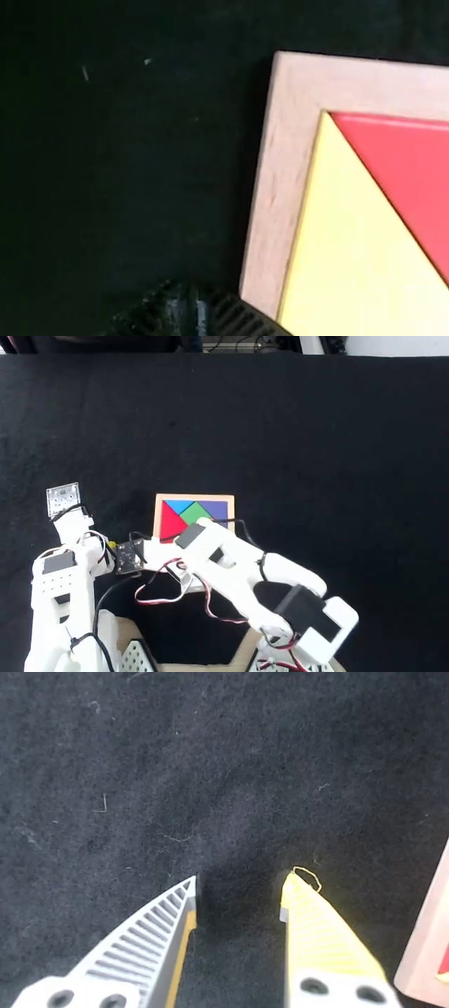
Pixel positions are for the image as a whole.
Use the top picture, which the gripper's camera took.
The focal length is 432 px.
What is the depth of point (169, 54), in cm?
9.5
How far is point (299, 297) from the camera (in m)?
0.119
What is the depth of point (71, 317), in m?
0.129
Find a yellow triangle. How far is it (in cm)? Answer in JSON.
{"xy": [362, 276], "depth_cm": 11.6}
